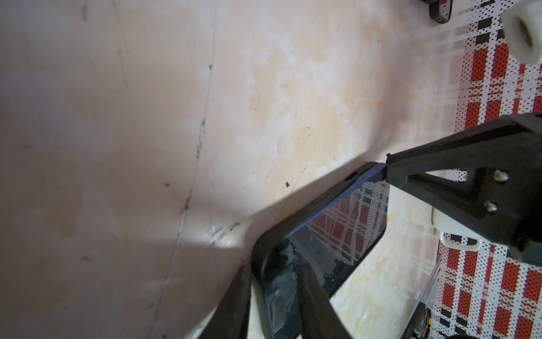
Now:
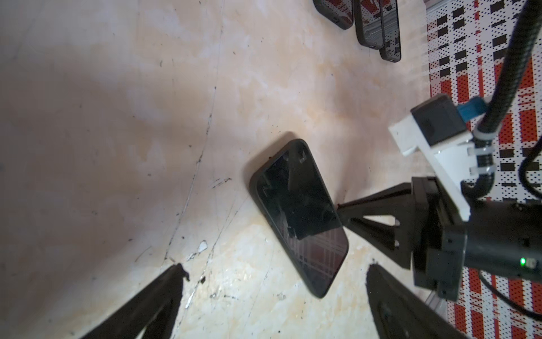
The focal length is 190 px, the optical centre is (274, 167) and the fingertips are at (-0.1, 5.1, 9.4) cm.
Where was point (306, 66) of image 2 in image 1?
[349, 27]
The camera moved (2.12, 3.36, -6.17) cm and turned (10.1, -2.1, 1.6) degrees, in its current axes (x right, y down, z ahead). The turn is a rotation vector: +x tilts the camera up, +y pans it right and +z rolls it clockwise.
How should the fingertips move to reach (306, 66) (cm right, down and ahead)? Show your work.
Same point in image 1: (349, 27)
Lens distortion: small
Without the rotation = (349, 27) rotated by (-10.1, 2.1, -1.6) degrees = (346, 70)
Shift in x = 346 - 306 = 40 px
Pixels from centre = 346 - 274 = 72 px
Depth = (focal length · move right - pixels from centre · move ahead) / shift = (190 · 2.12 - 72 · (-6.17)) / 40 = (402.8 - (-444.24)) / 40 = 847.04 / 40 = 21.2 cm
Right of the camera ≈ 3.6 cm
Down from the camera ≈ -10.5 cm
Offset = (right, down, depth) - fingertips = (3.6, -10.5, 21.2) - (-0.1, 5.1, 9.4) = (3.7, -15.6, 11.8) cm
Between the fingers? no
